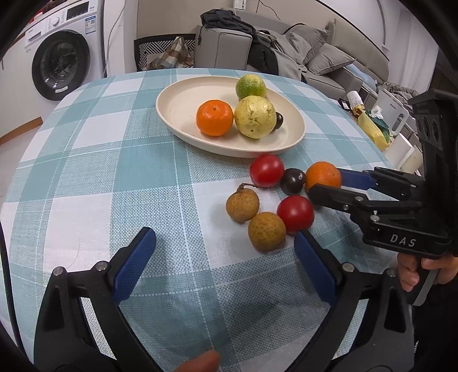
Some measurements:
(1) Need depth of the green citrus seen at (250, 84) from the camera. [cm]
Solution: 22.7 centimetres
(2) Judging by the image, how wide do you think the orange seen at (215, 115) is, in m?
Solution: 0.039 metres
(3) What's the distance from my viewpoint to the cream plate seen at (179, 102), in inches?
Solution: 9.0 inches
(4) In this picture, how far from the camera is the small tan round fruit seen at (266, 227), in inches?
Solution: 4.4 inches
